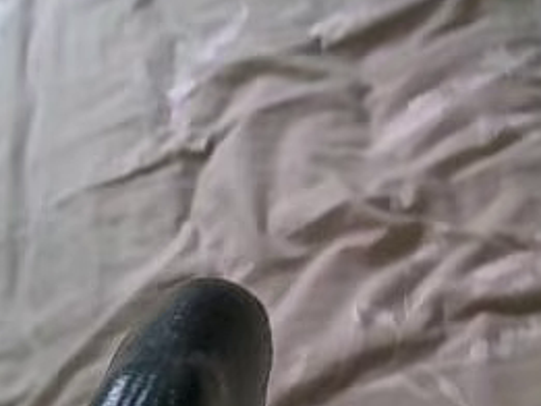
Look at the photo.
Pixel (216,133) is at a depth of 26.5 inches.
Relative to the camera, pixel (36,332) sits at a depth of 23.6 inches.
The distance between the lens and pixel (343,146) is 24.1 inches.
The direct distance between pixel (36,332) and pixel (343,146) works out to 10.0 inches.
